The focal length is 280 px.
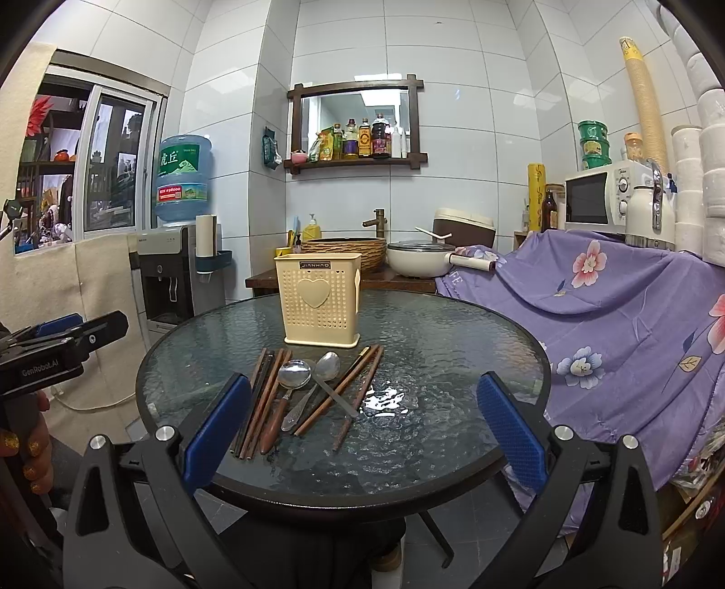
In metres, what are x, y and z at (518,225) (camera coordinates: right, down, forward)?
(0.869, -0.372, 1.349)

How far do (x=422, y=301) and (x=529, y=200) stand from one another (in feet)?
3.050

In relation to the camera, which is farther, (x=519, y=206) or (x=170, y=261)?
(x=519, y=206)

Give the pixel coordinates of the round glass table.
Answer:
(454, 344)

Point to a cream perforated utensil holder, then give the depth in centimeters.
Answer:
(320, 301), 46.7 centimeters

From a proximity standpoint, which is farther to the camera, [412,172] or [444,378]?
[412,172]

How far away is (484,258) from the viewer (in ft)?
3.105

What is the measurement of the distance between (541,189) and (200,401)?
151.4cm

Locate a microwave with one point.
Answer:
(602, 199)

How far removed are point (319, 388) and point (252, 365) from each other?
0.435ft

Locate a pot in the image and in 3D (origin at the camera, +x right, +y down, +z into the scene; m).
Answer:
(419, 262), at (0.216, -0.114, 1.034)

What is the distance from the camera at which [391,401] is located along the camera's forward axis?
325mm

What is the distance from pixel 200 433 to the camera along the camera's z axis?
0.222 ft

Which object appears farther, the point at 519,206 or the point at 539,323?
the point at 519,206

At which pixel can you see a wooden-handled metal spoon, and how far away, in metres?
(294, 376), 0.355 metres

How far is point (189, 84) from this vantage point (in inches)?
40.14

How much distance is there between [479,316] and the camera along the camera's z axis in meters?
0.635

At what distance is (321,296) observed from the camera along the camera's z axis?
0.464 m

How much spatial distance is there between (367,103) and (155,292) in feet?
4.848

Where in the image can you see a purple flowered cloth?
(611, 307)

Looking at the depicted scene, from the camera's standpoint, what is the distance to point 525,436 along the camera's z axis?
0.068 m

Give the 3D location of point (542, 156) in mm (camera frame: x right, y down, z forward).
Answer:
(1031, -781, 1215)

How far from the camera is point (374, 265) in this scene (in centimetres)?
119.1
